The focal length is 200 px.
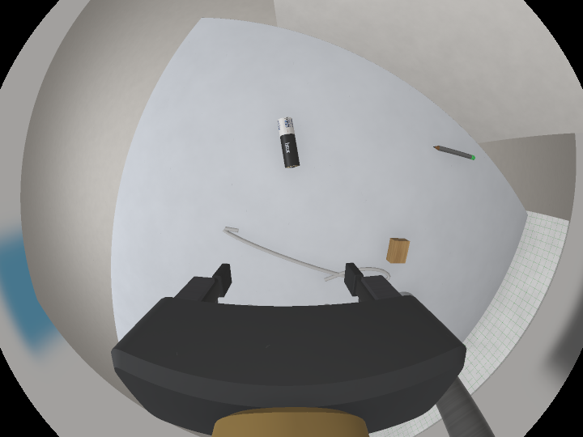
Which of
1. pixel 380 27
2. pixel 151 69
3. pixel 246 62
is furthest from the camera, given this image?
pixel 151 69

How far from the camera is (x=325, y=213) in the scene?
0.948 ft

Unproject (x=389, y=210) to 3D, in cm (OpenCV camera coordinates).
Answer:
(15.3, -1.2, 28.5)

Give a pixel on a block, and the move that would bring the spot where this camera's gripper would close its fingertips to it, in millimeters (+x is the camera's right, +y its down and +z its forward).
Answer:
(397, 250), offset (170, 4, 120)

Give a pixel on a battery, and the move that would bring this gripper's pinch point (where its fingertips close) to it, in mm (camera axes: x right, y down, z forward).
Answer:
[288,142], offset (-1, -147, 94)

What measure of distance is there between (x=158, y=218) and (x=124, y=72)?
150.6 centimetres

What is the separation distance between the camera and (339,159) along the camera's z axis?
0.274 m

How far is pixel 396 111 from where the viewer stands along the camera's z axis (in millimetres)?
256

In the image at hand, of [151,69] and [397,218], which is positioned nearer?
[397,218]

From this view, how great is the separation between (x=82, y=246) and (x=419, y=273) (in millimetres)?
2196

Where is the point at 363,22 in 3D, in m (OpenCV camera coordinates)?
(0.216, -0.592, 0.359)

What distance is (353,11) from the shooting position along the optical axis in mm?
330

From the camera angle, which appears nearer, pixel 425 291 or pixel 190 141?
pixel 190 141

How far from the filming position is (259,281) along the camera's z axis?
0.312m

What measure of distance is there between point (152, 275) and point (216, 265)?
15.9 centimetres

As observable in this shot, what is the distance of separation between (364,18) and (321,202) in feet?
1.948

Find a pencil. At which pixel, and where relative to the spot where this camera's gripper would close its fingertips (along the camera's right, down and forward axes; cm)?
(454, 152), offset (29.2, -16.3, 9.5)

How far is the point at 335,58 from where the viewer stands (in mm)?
243

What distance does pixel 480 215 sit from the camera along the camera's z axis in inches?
11.03

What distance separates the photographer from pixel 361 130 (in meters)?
0.265
